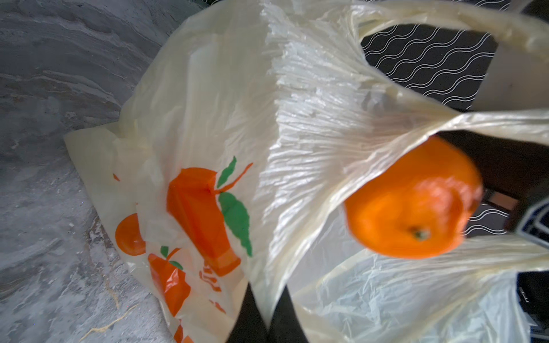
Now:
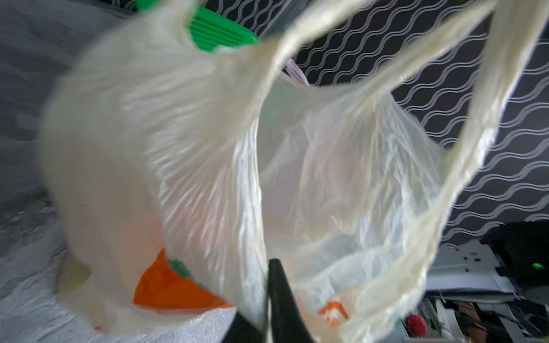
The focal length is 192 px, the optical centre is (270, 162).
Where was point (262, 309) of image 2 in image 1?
moved
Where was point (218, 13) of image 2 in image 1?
hidden
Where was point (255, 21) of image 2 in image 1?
hidden
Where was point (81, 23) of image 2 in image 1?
[181, 15]
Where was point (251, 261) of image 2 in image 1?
moved
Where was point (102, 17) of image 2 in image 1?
[195, 10]
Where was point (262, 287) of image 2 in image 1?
moved
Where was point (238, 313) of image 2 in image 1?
on the gripper
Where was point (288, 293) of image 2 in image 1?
on the gripper
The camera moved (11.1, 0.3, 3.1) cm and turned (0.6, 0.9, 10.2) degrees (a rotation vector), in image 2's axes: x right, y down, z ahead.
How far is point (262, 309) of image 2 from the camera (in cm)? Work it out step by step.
Same point in image 1: it moved, so can't triangulate
Estimated depth ~ 6.7 cm
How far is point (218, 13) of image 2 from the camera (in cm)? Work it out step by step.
Same point in image 1: hidden, so can't triangulate
Estimated depth ~ 56.4 cm
